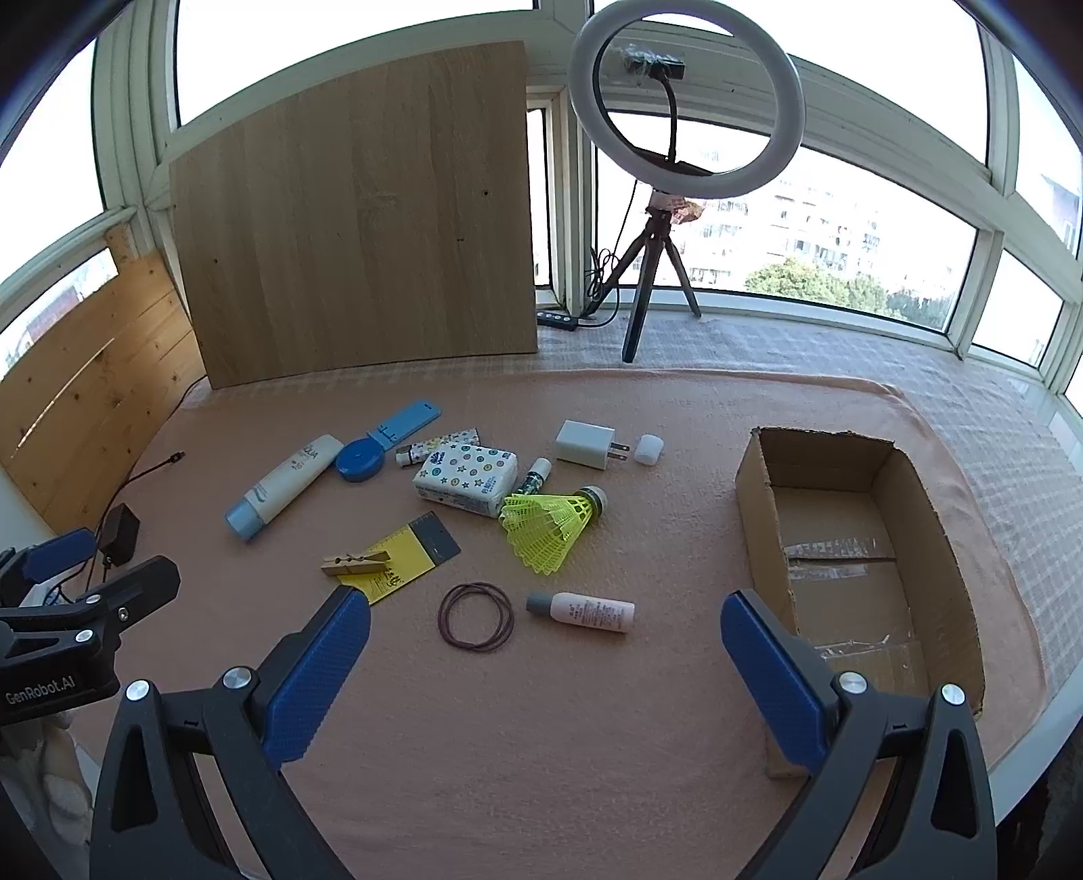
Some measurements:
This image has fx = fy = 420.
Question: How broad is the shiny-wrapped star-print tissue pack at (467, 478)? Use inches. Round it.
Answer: 2 in, roughly.

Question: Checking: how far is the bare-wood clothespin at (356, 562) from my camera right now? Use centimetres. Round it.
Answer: I'd estimate 30 cm.

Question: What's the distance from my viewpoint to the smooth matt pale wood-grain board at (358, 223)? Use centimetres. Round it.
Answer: Close to 41 cm.

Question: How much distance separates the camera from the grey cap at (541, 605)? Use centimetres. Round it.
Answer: The camera is 27 cm from the grey cap at (541, 605).

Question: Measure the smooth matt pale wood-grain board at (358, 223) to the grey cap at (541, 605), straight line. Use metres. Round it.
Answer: 0.47 m or so.

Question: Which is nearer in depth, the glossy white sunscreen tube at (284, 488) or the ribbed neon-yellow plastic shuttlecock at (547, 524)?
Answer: The ribbed neon-yellow plastic shuttlecock, it seems.

